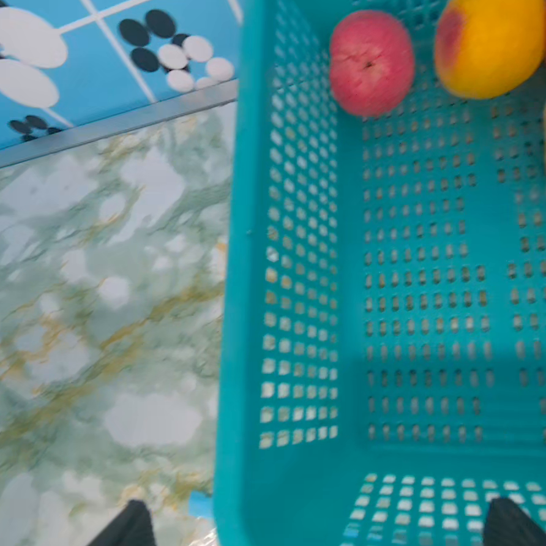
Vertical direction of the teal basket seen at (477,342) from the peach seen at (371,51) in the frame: down
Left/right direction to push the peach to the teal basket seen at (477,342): right.
